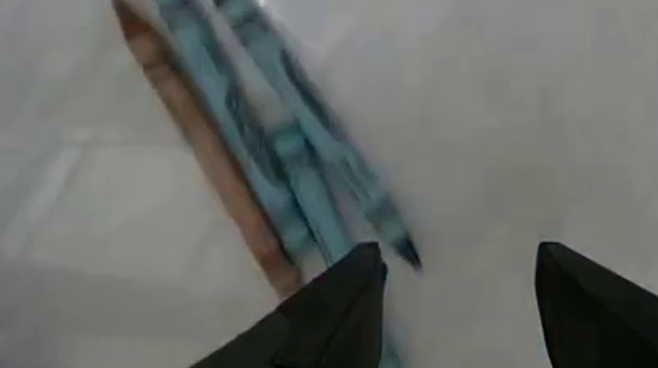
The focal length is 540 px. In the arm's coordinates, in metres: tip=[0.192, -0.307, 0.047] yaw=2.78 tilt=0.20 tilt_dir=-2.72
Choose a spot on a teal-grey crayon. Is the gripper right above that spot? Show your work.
Teal-grey crayon: at (237, 7)
Going straight down, the gripper lands at: (430, 222)
Error right in the picture ~ -0.047 m
Error up in the picture ~ 0.055 m
Picture right, in the arm's axes = (cos(yaw), sin(yaw)) = (cos(2.78), sin(2.78)) = (-0.935, 0.354)
Picture up, in the arm's axes = (-sin(yaw), cos(yaw)) = (-0.354, -0.935)
Move = error right * picture right + error up * picture up = -0.047 * (-0.935, 0.354) + 0.055 * (-0.354, -0.935) = (0.024, -0.068) m
New position = tip + move = (0.192, -0.307) + (0.024, -0.068) = (0.216, -0.375) m
Distance to move = sqrt(0.024**2 + (-0.068)**2) = 0.072 m
Lined up (within 0.02 m)? 0.072 >= 0.02, so no
